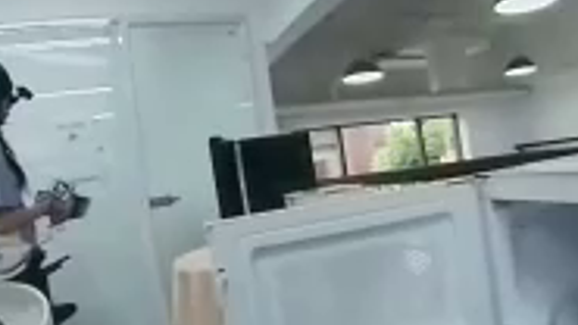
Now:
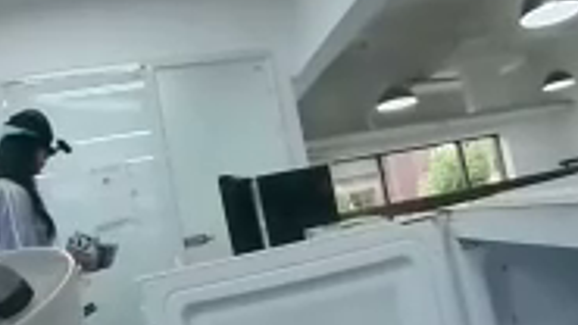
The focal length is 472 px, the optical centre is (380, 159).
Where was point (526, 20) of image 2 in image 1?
[500, 6]
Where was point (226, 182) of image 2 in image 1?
[216, 143]
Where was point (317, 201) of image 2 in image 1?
[295, 167]
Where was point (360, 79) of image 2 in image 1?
[328, 51]
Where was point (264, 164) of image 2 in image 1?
[239, 128]
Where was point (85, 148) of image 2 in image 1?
[53, 101]
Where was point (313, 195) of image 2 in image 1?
[292, 161]
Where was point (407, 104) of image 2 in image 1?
[372, 79]
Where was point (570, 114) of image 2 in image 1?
[528, 100]
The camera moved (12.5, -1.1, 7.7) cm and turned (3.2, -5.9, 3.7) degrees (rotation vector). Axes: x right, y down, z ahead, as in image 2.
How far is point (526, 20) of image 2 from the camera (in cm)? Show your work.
Same point in image 1: (500, 6)
Lens distortion: too large to triangulate
Depth by eye ~ 336.2 cm
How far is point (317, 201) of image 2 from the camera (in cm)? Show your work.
Same point in image 1: (295, 167)
Lens distortion: small
Without the rotation = (295, 167) rotated by (-3.2, 5.9, -3.7) degrees = (346, 197)
Shift in x = 346 - 317 = 29 px
Pixels from centre = 346 - 380 = -34 px
Depth = (focal length * move right - pixels from centre * move ahead) / shift = (472 * 12.5 - (-34) * 7.7) / 29 = (5900 - (-261.8)) / 29 = 6161.8 / 29 = 212.5 cm
